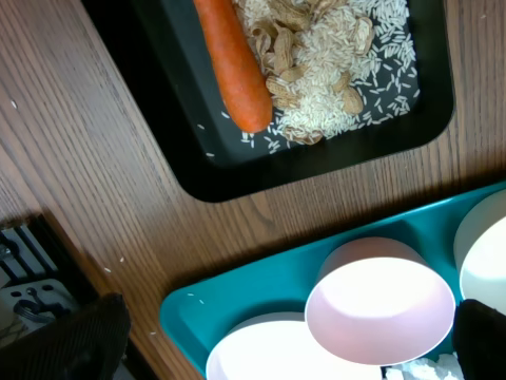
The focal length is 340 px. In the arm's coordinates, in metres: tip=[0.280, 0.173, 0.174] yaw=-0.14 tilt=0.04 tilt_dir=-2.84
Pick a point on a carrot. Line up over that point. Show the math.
Carrot: pixel (240, 79)
Where the gripper would land: (299, 128)
Offset right in the image ≈ -0.038 m
Offset up in the image ≈ 0.037 m
Image right, in the arm's axes = (cos(yaw), sin(yaw)) = (cos(-0.14), sin(-0.14)) = (0.990, -0.140)
Image up, in the arm's axes = (-sin(yaw), cos(yaw)) = (0.140, 0.990)
Move = offset right * image right + offset up * image up = -0.038 * (0.990, -0.140) + 0.037 * (0.140, 0.990) = (-0.032, 0.042) m
Goal = tip + move = (0.280, 0.173) + (-0.032, 0.042) = (0.248, 0.215) m
Distance to move = sqrt((-0.032)^2 + 0.042^2) = 0.053 m
Lined up before the move (within 0.02 m)? 0.053 >= 0.02, so no
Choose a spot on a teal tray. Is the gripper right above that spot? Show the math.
Teal tray: pixel (266, 286)
Where the gripper would land: (299, 128)
Offset right in the image ≈ -0.029 m
Offset up in the image ≈ -0.159 m
Image right, in the arm's axes = (cos(yaw), sin(yaw)) = (cos(-0.14), sin(-0.14)) = (0.990, -0.140)
Image up, in the arm's axes = (-sin(yaw), cos(yaw)) = (0.140, 0.990)
Move = offset right * image right + offset up * image up = -0.029 * (0.990, -0.140) + (-0.159) * (0.140, 0.990) = (-0.051, -0.153) m
Goal = tip + move = (0.280, 0.173) + (-0.051, -0.153) = (0.229, 0.020) m
Distance to move = sqrt((-0.051)^2 + (-0.153)^2) = 0.161 m
Lined up (within 0.02 m)? 0.161 >= 0.02, so no
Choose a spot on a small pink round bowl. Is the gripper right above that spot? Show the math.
Small pink round bowl: pixel (381, 301)
Where the gripper would land: (299, 128)
Offset right in the image ≈ 0.081 m
Offset up in the image ≈ -0.165 m
Image right, in the arm's axes = (cos(yaw), sin(yaw)) = (cos(-0.14), sin(-0.14)) = (0.990, -0.140)
Image up, in the arm's axes = (-sin(yaw), cos(yaw)) = (0.140, 0.990)
Move = offset right * image right + offset up * image up = 0.081 * (0.990, -0.140) + (-0.165) * (0.140, 0.990) = (0.057, -0.175) m
Goal = tip + move = (0.280, 0.173) + (0.057, -0.175) = (0.337, -0.002) m
Distance to move = sqrt(0.057^2 + (-0.175)^2) = 0.184 m
Lined up (within 0.02 m)? 0.184 >= 0.02, so no
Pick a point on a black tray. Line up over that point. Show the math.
Black tray: pixel (149, 27)
Where the gripper would land: (299, 128)
Offset right in the image ≈ -0.102 m
Offset up in the image ≈ 0.065 m
Image right, in the arm's axes = (cos(yaw), sin(yaw)) = (cos(-0.14), sin(-0.14)) = (0.990, -0.140)
Image up, in the arm's axes = (-sin(yaw), cos(yaw)) = (0.140, 0.990)
Move = offset right * image right + offset up * image up = -0.102 * (0.990, -0.140) + 0.065 * (0.140, 0.990) = (-0.092, 0.079) m
Goal = tip + move = (0.280, 0.173) + (-0.092, 0.079) = (0.188, 0.252) m
Distance to move = sqrt((-0.092)^2 + 0.079^2) = 0.121 m
Lined up before the move (within 0.02 m)? 0.121 >= 0.02, so no
